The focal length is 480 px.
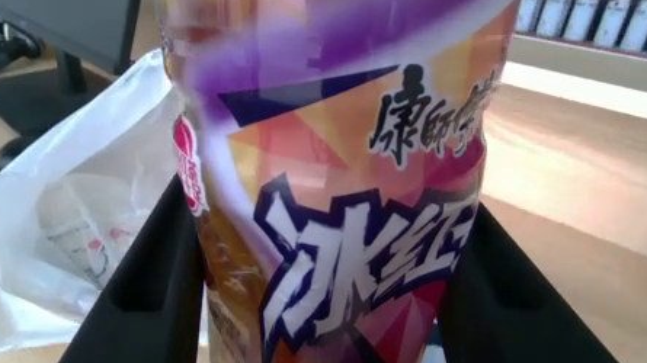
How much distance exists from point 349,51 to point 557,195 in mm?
464

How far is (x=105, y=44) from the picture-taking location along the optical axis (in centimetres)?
50.9

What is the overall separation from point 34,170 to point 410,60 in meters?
0.42

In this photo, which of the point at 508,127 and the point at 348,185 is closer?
the point at 348,185

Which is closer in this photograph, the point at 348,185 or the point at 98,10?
the point at 348,185

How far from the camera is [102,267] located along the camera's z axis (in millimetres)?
354

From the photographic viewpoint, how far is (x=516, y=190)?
496 millimetres

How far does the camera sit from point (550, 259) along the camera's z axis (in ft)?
1.40

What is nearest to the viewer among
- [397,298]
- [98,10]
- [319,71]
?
[319,71]

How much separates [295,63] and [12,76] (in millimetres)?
806

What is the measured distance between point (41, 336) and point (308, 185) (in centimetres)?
28.0

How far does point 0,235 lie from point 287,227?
0.37m

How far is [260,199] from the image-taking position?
0.240ft

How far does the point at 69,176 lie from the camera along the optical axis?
42.0 centimetres

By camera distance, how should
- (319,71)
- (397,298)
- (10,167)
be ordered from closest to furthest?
(319,71), (397,298), (10,167)

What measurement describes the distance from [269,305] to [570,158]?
439 mm

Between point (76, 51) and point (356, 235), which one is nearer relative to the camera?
point (356, 235)

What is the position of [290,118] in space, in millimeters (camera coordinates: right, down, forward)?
(-5, -9, 67)

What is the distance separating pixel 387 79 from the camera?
0.214ft

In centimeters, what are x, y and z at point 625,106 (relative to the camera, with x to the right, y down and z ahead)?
(22.3, -5.5, 37.2)

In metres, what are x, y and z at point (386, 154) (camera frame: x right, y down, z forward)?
(0.009, -0.004, 0.070)

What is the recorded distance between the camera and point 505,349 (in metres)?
0.07

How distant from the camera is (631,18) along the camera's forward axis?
63.54 inches
